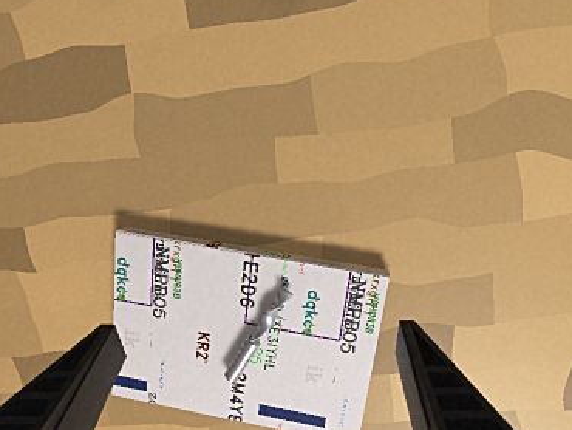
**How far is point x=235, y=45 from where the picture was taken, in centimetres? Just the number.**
26.6

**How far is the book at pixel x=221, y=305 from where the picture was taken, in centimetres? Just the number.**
27.8

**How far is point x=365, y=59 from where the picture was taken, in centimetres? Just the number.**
25.3

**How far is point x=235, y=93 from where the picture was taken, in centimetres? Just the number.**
27.0

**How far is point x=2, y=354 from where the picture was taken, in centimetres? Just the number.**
33.4

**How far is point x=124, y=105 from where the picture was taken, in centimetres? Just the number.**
28.5

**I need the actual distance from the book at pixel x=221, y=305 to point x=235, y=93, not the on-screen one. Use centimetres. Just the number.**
13.5

